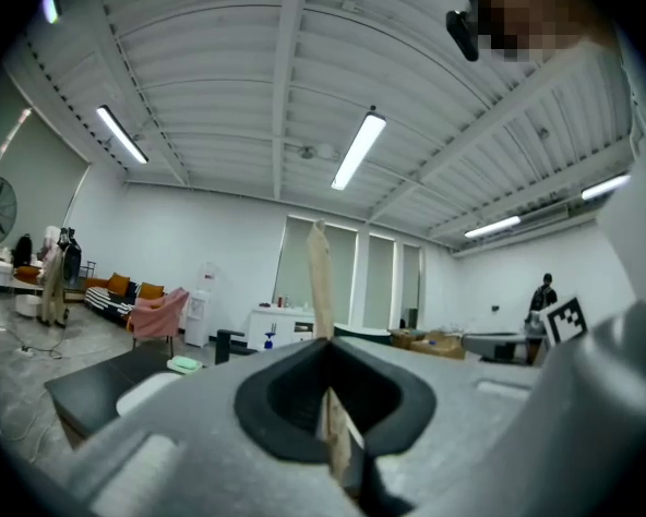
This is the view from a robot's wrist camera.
Q1. Work out whether the surface at (411, 276) or the surface at (243, 340) is the more distant one. Tell me briefly.
A1. I think the surface at (411, 276).

Q2. Estimate depth: the surface at (182, 212). Give it in m. Tell me briefly.
A2. The depth is 2.47 meters.

Q3. For this image, determine the depth of the surface at (215, 206). Give it in m. Tell me briefly.
A3. 2.67 meters.

Q4. Quick one: depth of the surface at (366, 175) in m? Tell me briefly.
A4. Approximately 2.26 meters.

Q5. How far into the scene is the surface at (179, 233), counting from the camera in m? Tell me briefly.
A5. It's 2.39 meters away.

Q6. What distance is the surface at (171, 290) from the camera at in m? Tell me briefly.
A6. 2.19 meters from the camera.

